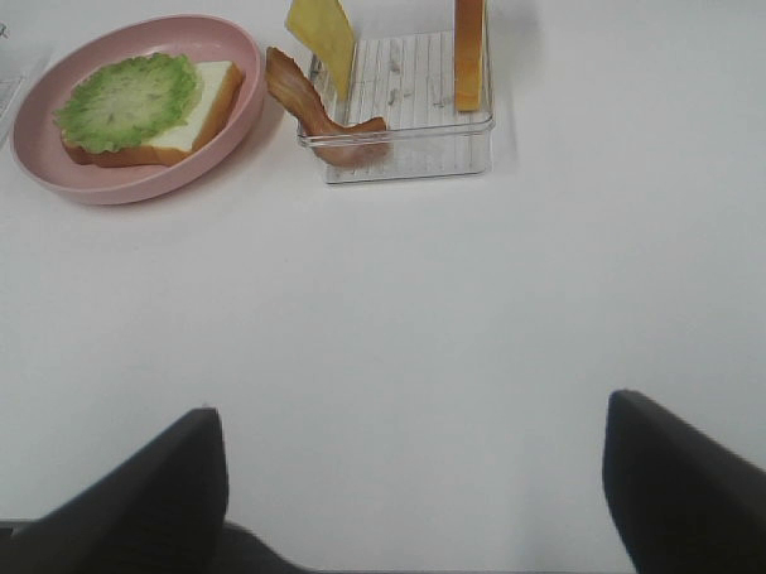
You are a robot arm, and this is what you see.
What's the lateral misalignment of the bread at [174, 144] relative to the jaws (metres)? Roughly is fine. left: 0.16 metres
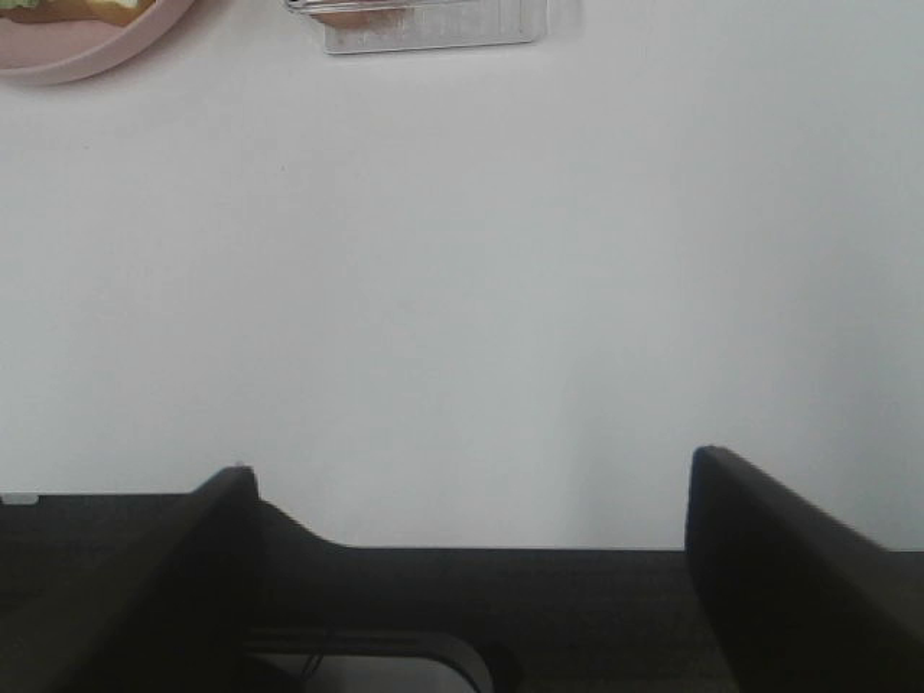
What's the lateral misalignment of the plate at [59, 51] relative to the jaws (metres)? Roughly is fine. left: 0.22 metres
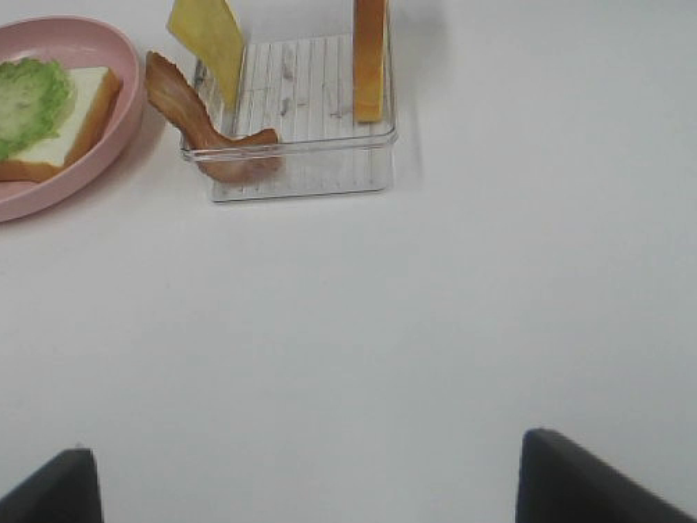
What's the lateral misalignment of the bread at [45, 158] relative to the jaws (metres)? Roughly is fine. left: 0.16 metres
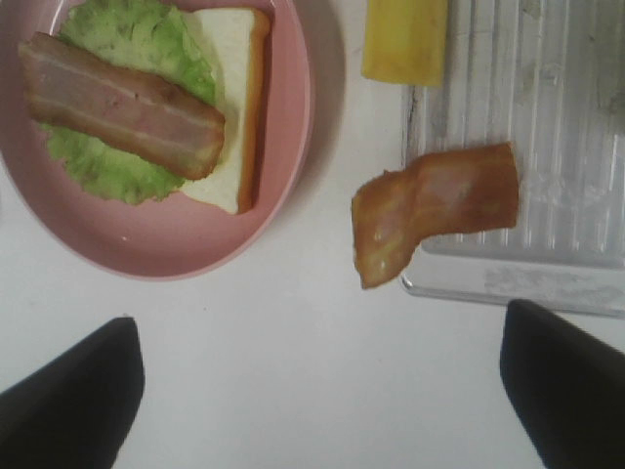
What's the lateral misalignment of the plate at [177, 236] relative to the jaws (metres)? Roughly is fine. left: 0.08 metres
